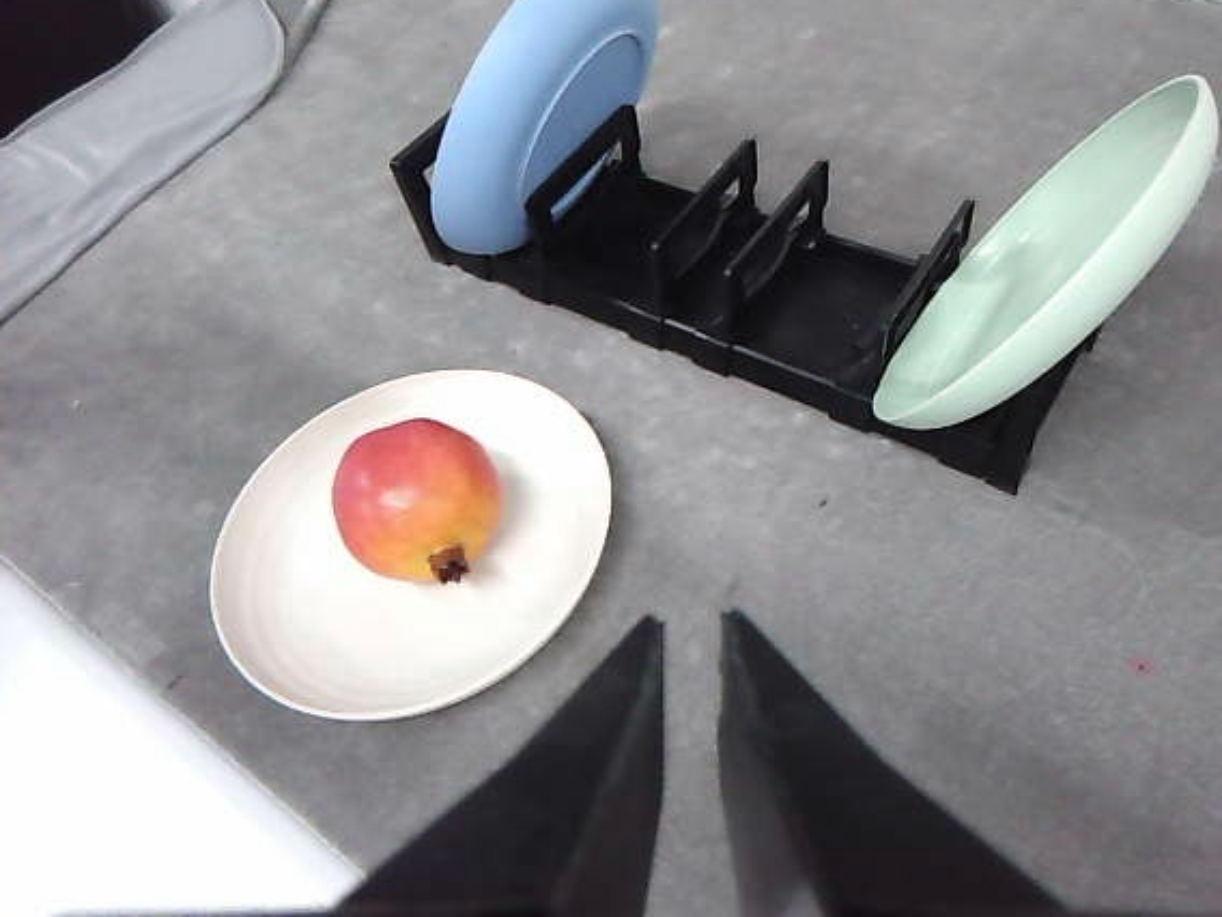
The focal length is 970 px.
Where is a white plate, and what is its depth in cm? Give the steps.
Location: (343, 642)
Endpoints: (222, 640), (601, 450)
Size in pixels = sqrt((601 - 222)**2 + (640 - 450)**2) = 424 px
Physical size ~ 20.2 cm
Depth = focal length * physical size / size in pixels = 970 * 20.2 / 424 = 46.2 cm
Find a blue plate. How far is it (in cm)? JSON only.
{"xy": [564, 61], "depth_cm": 49.9}
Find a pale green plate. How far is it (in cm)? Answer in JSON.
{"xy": [964, 332], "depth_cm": 52.4}
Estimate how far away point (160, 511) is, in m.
0.545
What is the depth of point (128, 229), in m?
0.711
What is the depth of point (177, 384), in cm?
60.7
